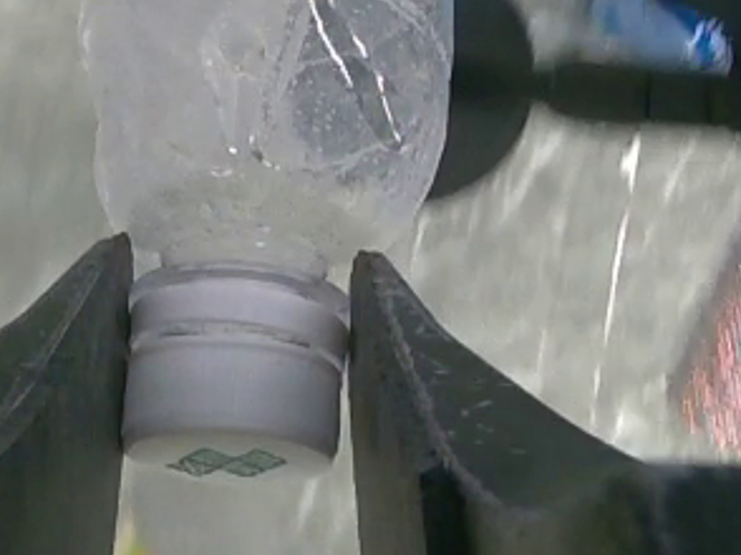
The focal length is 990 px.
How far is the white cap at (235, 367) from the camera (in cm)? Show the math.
Actual size ≈ 2.8 cm
Edges: (228, 475), (243, 272)
Apparent size = √((243 − 228)² + (475 − 272)²) = 204 px
Depth = focal length × actual size ÷ apparent size = 990 × 2.8 ÷ 204 = 13.6 cm
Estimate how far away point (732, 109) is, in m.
0.251
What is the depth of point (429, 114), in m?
0.159
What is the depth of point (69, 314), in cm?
11.0
